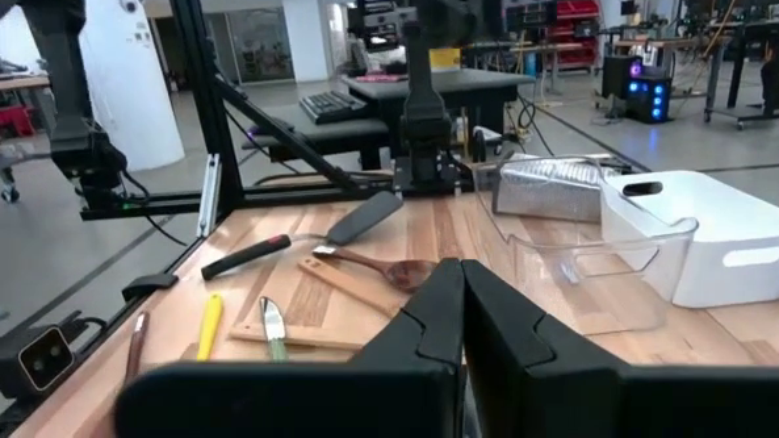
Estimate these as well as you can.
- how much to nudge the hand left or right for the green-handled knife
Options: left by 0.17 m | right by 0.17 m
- left by 0.17 m
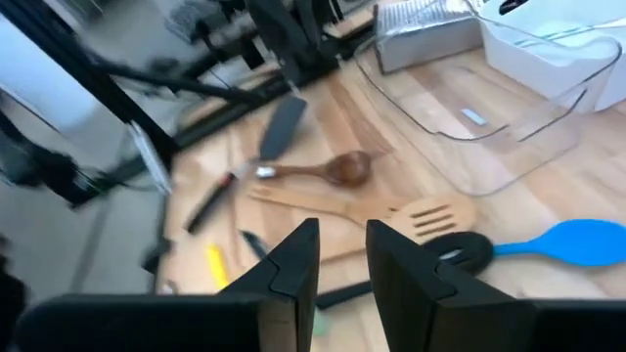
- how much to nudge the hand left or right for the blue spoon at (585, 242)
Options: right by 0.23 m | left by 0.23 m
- right by 0.23 m
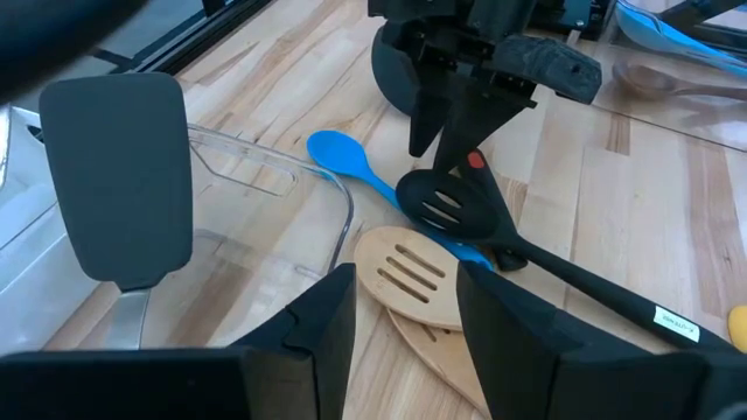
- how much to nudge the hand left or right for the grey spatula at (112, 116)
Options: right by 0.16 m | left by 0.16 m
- left by 0.16 m
